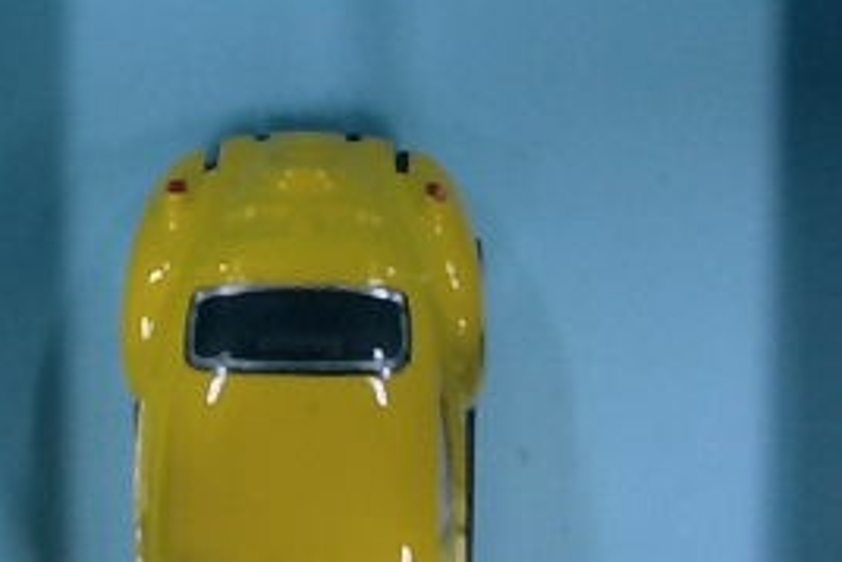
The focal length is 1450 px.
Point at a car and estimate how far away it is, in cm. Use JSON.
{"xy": [306, 268], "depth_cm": 17.6}
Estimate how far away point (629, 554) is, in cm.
20.8
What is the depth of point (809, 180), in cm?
20.2
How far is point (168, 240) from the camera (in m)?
0.18
